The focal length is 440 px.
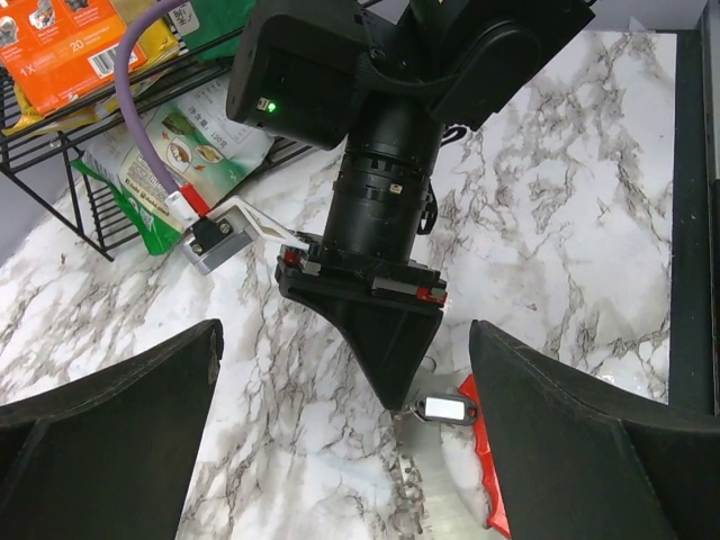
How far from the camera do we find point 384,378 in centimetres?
28.3

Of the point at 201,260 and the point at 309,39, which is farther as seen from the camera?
the point at 201,260

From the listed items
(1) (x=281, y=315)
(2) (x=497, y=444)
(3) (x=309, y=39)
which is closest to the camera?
(2) (x=497, y=444)

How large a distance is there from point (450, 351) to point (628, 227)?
0.688ft

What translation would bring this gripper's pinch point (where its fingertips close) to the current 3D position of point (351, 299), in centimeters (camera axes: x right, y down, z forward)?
(0.0, -0.5, 10.3)

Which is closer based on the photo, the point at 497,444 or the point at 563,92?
the point at 497,444

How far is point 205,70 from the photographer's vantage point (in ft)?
1.363

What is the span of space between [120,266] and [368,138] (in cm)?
38.3

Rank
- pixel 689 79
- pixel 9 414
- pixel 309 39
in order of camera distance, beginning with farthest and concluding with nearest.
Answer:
pixel 689 79
pixel 309 39
pixel 9 414

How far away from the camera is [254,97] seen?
212 mm

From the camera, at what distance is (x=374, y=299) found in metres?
0.252

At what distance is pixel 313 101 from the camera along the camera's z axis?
220 mm

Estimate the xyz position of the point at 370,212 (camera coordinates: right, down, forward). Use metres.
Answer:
(0.004, -0.035, 0.246)

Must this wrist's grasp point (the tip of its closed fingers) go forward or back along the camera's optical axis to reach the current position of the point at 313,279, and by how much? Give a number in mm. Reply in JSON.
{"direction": "forward", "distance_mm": 91}

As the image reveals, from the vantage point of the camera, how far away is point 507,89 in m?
0.211

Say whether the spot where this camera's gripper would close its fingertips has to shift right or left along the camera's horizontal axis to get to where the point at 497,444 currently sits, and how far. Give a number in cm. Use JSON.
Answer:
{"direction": "right", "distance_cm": 4.3}

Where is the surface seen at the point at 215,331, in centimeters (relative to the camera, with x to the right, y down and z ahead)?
(-4.8, 1.8, 14.4)

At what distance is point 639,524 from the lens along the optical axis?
0.207 feet

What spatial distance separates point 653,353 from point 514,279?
4.88 inches

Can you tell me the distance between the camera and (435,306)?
0.880ft

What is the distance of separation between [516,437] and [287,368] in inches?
12.40

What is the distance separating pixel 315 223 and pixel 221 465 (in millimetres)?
252

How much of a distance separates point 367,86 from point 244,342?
281 mm

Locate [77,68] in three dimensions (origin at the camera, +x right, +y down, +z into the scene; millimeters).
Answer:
(-237, -172, 361)

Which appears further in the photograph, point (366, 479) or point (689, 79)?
point (689, 79)

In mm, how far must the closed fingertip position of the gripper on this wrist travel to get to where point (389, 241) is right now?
112

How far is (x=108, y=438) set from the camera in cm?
8.3
